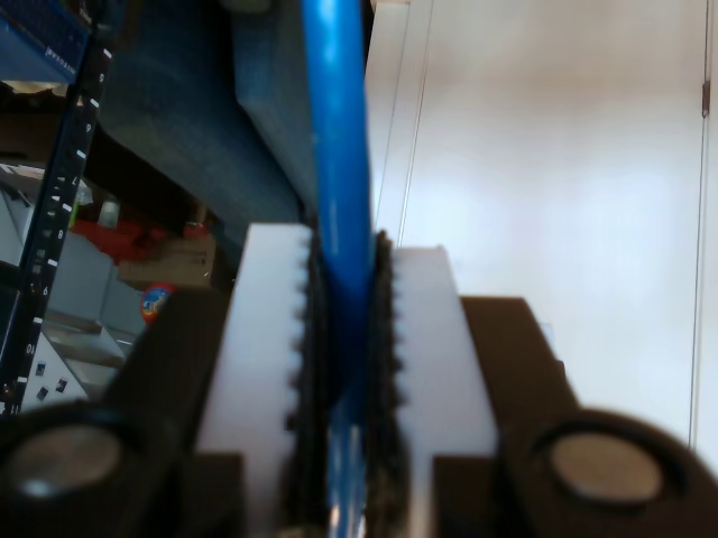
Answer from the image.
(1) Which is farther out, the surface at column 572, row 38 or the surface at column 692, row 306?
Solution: the surface at column 572, row 38
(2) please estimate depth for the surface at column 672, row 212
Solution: 1.63 m
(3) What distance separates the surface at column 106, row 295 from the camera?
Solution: 3.30 m
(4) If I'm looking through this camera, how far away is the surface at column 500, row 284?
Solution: 1.66 m
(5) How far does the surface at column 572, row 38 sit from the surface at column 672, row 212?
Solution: 0.53 m
